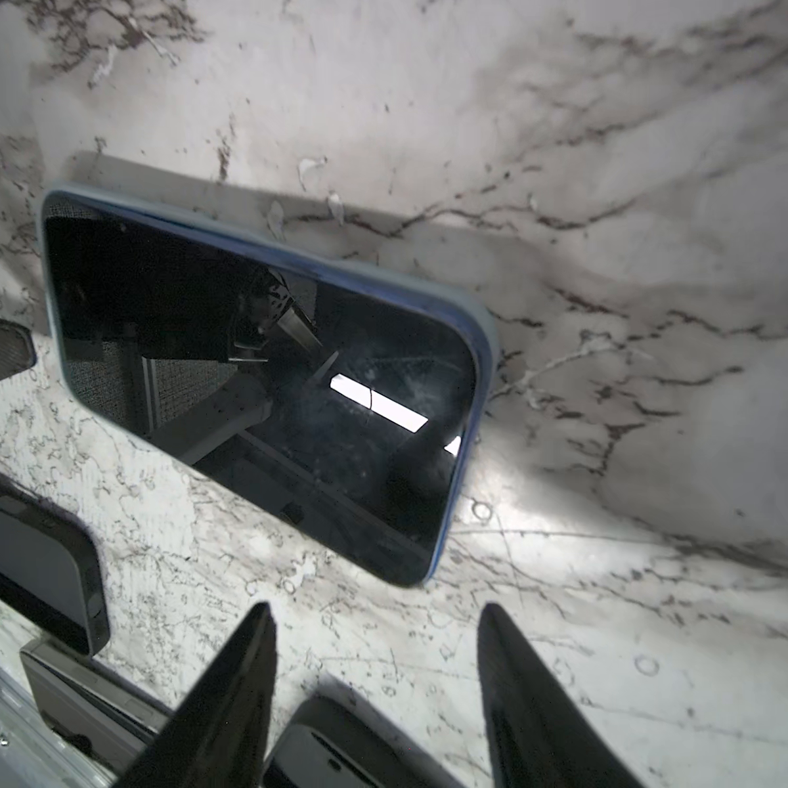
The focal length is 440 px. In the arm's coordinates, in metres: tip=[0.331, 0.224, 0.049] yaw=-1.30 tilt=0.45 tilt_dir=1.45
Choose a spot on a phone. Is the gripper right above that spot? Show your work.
Phone: pixel (302, 370)
Where the gripper would land: (418, 544)
Offset right in the picture ≈ -0.031 m
Offset up in the picture ≈ 0.044 m
Picture right, in the arm's axes = (cos(yaw), sin(yaw)) = (cos(-1.30), sin(-1.30)) = (0.267, -0.964)
Picture up, in the arm's axes = (-sin(yaw), cos(yaw)) = (0.964, 0.267)
Move = offset right × picture right + offset up × picture up = -0.031 × (0.267, -0.964) + 0.044 × (0.964, 0.267) = (0.034, 0.042) m
Goal = tip + move = (0.331, 0.224) + (0.034, 0.042) = (0.365, 0.266) m
Distance to move = √(0.034² + 0.042²) = 0.054 m
Lined up (within 0.02 m)? 0.054 ≥ 0.02, so no
